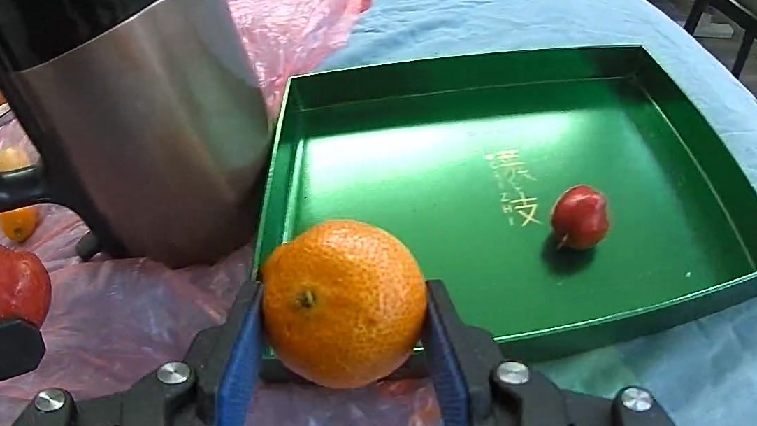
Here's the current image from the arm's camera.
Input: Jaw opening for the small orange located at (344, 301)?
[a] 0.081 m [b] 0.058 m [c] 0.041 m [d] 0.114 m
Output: c
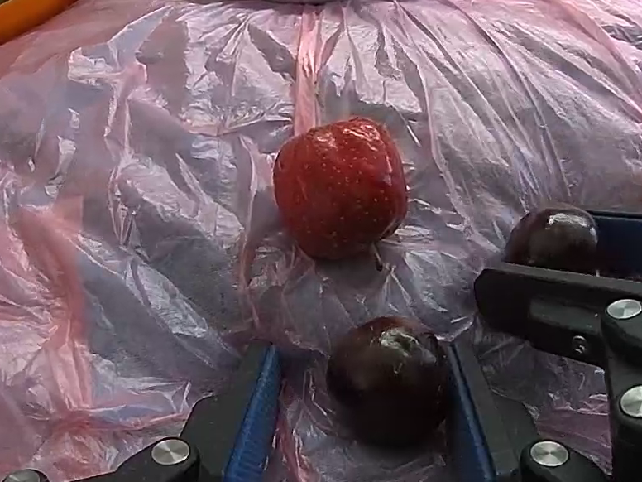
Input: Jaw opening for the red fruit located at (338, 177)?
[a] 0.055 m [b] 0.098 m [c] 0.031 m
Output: c
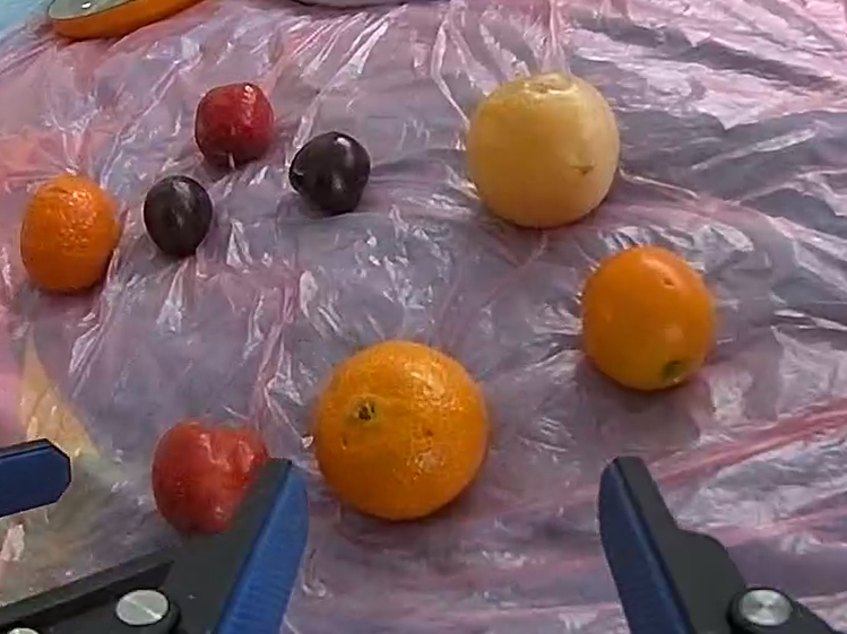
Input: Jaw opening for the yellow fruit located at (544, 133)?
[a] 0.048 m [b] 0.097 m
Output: a
